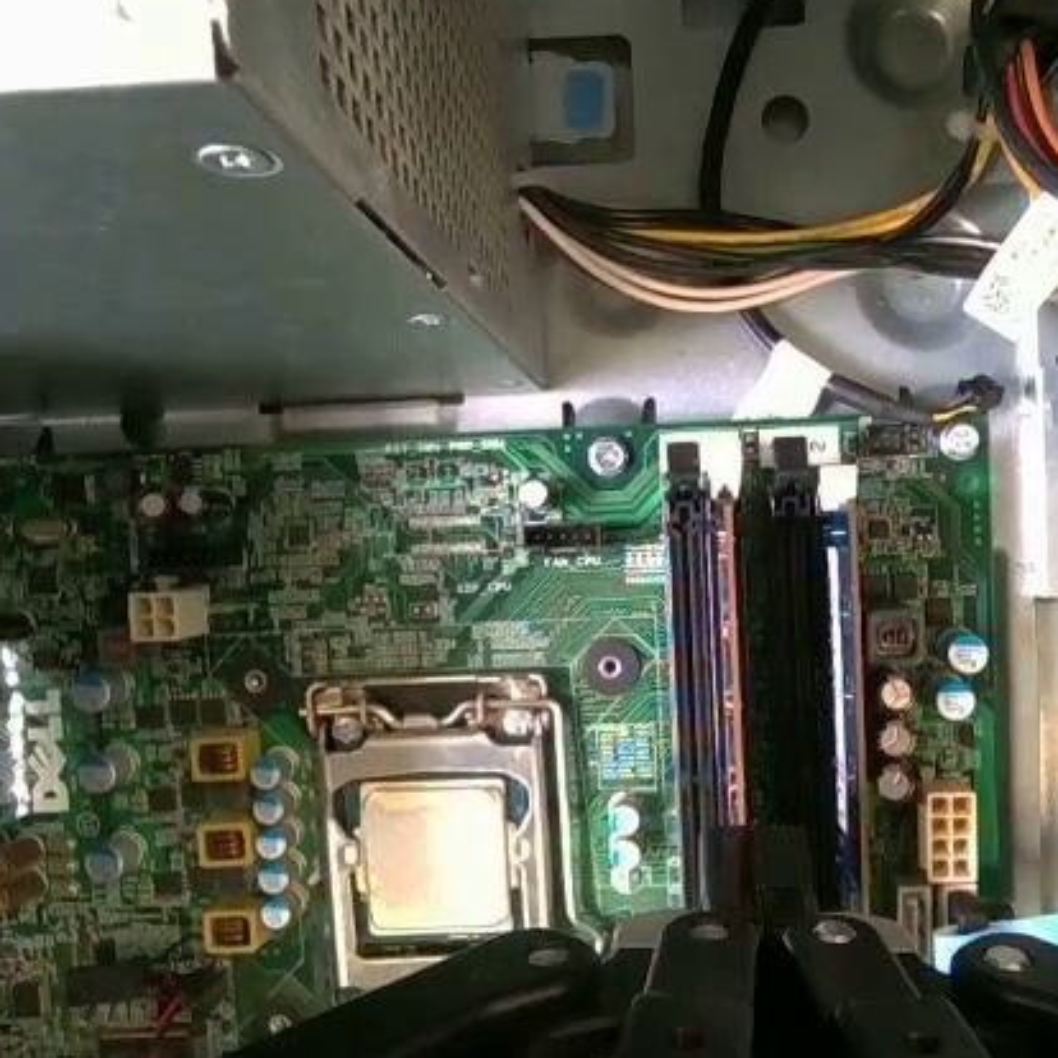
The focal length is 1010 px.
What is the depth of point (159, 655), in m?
0.21
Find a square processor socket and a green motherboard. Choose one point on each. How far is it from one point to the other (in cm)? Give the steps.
Square processor socket: at (430, 877), depth ≈ 20.9 cm
Green motherboard: at (238, 719), depth ≈ 21.2 cm
Gap across the image ≈ 5.2 cm
Depth gap = 21.2 − 20.9 = 0.3 cm
Straight-line distance = √(gap across the image² + depth gap²) = √(5.2² + 0.3²) = 5.2 cm
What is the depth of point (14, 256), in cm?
10.2
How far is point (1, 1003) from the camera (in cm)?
21.7
